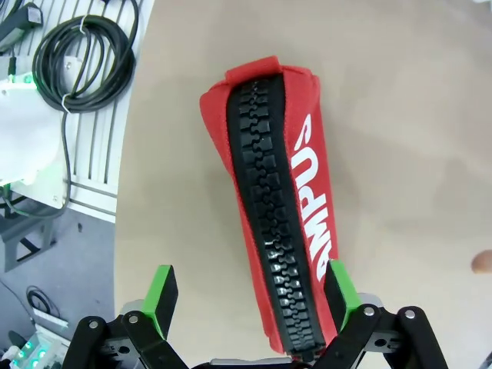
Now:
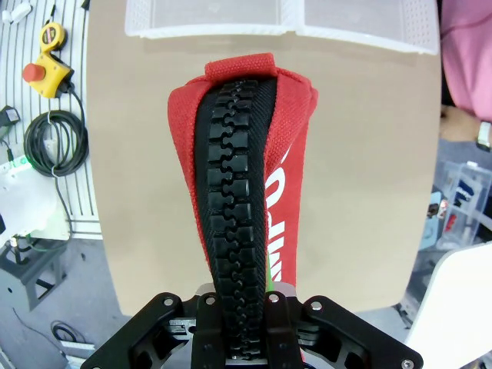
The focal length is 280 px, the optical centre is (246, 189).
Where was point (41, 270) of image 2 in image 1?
[30, 229]
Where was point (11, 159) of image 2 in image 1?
[11, 72]
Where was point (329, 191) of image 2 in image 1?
[483, 234]
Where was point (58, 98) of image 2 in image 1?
[106, 2]
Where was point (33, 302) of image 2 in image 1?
[10, 263]
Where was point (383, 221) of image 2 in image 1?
out of view
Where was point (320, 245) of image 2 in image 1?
[443, 305]
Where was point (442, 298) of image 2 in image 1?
out of view
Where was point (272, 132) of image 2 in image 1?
moved
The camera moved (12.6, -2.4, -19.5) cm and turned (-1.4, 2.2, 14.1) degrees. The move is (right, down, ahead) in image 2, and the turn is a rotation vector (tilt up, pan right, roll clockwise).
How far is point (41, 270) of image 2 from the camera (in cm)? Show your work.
Same point in image 1: (30, 229)
Lens distortion: too large to triangulate
Estimated depth ≈ 116.9 cm
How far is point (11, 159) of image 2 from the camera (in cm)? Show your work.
Same point in image 1: (11, 72)
Lens distortion: too large to triangulate
Estimated depth ≈ 46.0 cm
